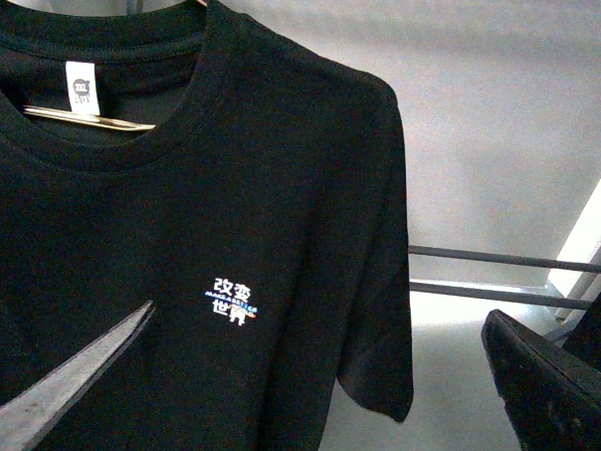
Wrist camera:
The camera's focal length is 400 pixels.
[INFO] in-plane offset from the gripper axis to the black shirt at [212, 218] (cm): left by 6.0 and down by 6.0
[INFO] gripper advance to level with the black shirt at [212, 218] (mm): 177
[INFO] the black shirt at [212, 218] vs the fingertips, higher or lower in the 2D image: higher
